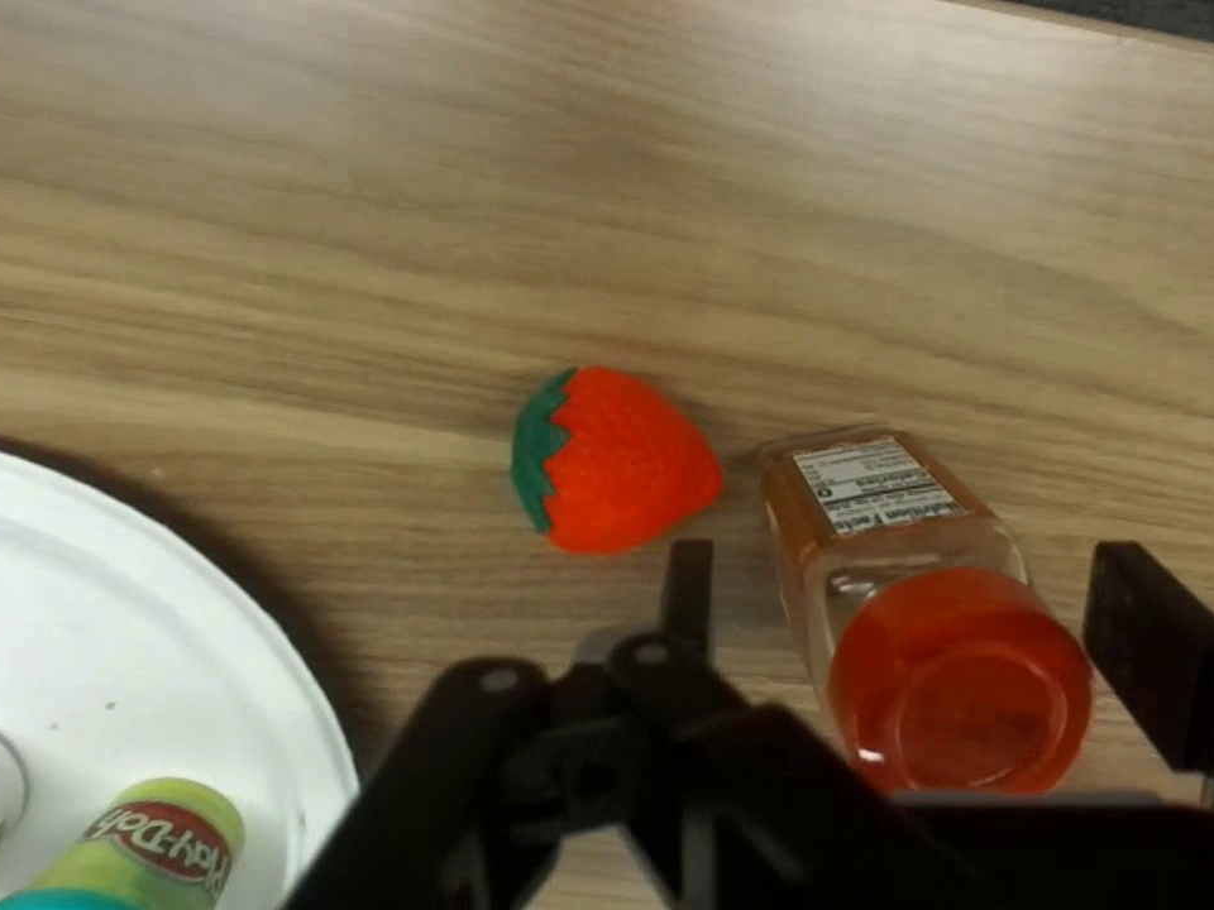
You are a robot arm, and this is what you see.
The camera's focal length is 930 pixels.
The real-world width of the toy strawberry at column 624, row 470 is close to 4.1 cm.
